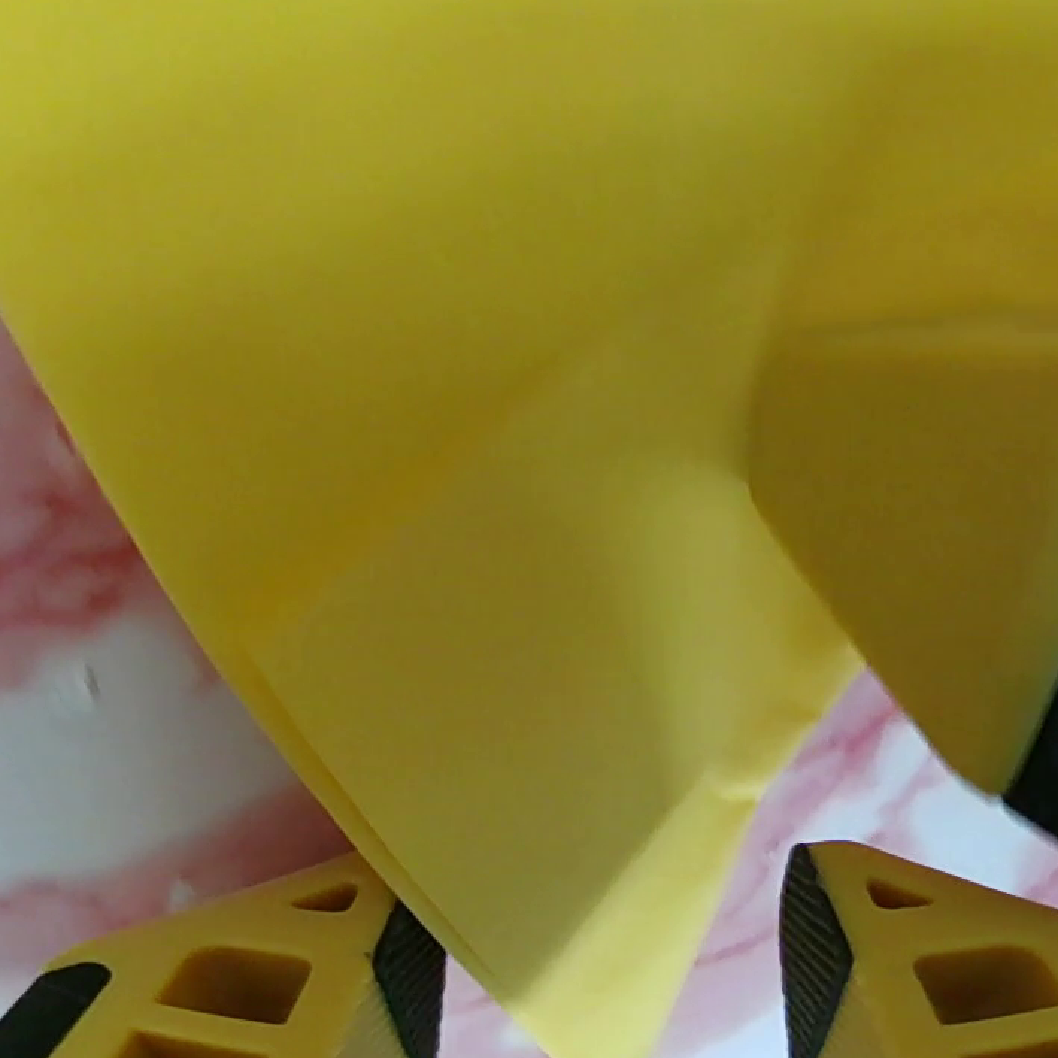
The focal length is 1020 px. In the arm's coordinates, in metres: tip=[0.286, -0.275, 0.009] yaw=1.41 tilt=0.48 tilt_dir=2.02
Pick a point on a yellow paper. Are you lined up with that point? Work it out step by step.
Yellow paper: at (364, 15)
Spot straight below the gripper: (550, 855)
Gap right in the picture ≈ -0.015 m
Gap up in the picture ≈ 0.076 m
Picture right, in the arm's axes = (cos(yaw), sin(yaw)) = (cos(1.41), sin(1.41)) = (0.160, 0.987)
Picture up, in the arm's axes = (-sin(yaw), cos(yaw)) = (-0.987, 0.160)
Move = gap right × picture right + gap up × picture up = -0.015 × (0.160, 0.987) + 0.076 × (-0.987, 0.160) = (-0.077, -0.003) m
Goal = tip + move = (0.286, -0.275) + (-0.077, -0.003) = (0.209, -0.278) m
Distance to move = √((-0.077)² + (-0.003)²) = 0.077 m
Lined up (within 0.02 m)? 0.077 ≥ 0.02, so no
